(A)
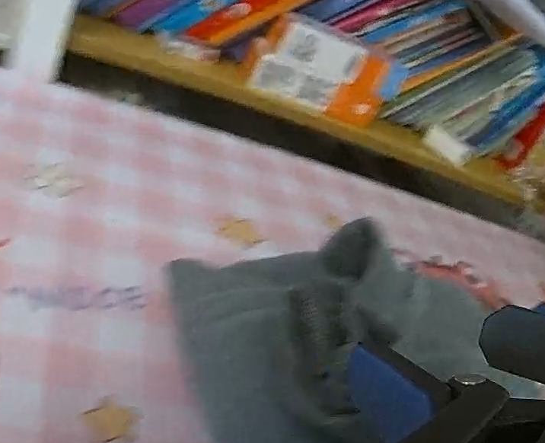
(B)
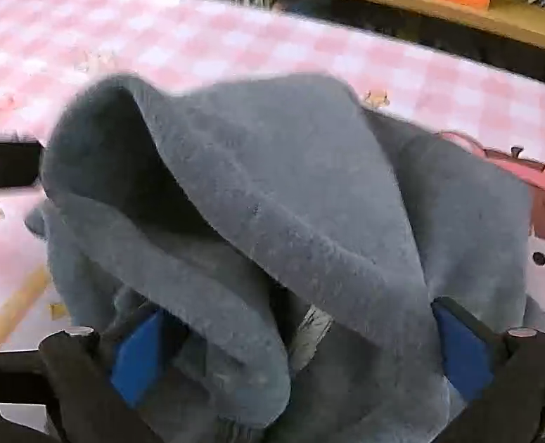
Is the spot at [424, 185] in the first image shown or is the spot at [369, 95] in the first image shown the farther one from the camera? The spot at [424, 185] in the first image shown.
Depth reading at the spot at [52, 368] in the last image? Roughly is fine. Approx. 8 cm.
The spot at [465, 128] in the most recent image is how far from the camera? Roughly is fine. Approx. 37 cm.
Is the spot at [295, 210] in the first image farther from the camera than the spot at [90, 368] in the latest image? Yes.
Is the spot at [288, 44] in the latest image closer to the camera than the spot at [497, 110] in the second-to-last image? Yes.
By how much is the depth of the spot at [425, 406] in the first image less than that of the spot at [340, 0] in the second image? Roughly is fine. 46 cm.
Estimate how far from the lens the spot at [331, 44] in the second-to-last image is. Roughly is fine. Approx. 55 cm.
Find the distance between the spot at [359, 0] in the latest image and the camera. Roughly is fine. Approx. 55 cm.
